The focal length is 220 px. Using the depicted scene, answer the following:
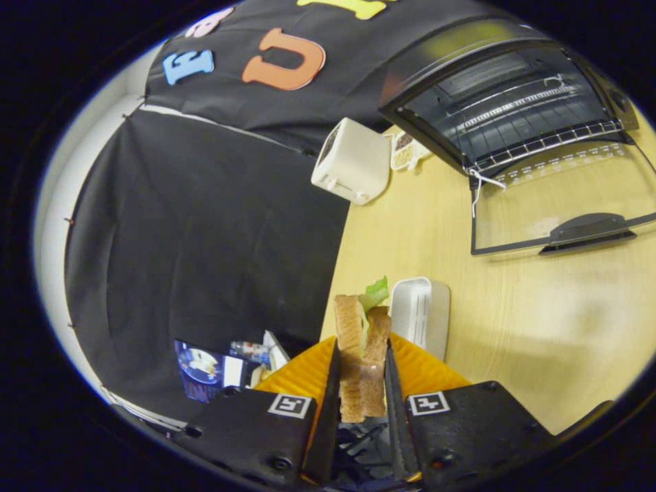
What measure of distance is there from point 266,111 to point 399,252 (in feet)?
2.667

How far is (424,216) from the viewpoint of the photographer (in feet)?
1.306

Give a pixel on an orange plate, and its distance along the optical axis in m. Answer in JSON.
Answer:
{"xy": [428, 369], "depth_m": 0.083}

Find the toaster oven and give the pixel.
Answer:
[507, 103]

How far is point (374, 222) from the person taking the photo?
0.548m

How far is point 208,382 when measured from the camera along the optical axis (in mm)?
630

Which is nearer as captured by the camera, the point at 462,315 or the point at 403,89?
the point at 403,89

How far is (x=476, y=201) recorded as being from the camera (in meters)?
0.292

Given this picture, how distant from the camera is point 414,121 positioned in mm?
217

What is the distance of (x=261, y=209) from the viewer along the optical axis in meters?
0.893

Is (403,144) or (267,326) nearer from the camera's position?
(403,144)

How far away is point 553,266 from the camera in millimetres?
157

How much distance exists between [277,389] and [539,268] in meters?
0.296

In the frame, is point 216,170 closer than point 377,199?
No

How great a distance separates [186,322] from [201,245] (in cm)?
36.6

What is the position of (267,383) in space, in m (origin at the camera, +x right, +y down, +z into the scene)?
(-0.030, 0.068, 0.078)

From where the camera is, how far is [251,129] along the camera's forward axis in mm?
829

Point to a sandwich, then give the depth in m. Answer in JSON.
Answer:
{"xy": [361, 356], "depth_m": 0.113}

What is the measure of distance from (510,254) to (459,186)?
180 mm

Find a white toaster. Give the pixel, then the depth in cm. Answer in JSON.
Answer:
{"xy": [351, 162], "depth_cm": 45.9}

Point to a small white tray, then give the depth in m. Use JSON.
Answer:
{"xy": [421, 311], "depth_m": 0.319}

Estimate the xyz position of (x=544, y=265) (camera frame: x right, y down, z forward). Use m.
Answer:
(0.253, 0.024, 0.171)
